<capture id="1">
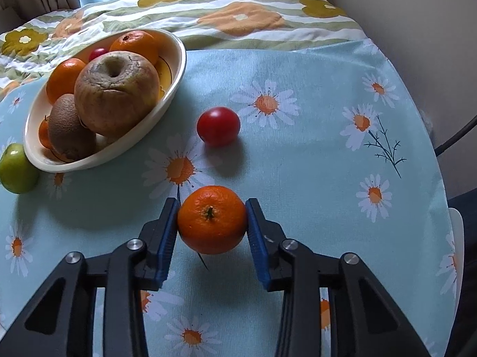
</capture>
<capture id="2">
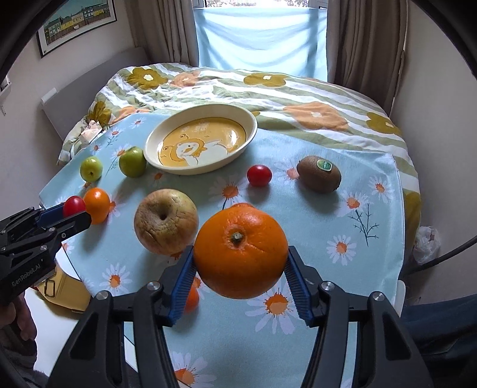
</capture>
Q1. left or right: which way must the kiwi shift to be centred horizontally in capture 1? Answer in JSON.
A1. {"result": "right"}

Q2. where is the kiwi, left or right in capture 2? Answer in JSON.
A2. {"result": "right"}

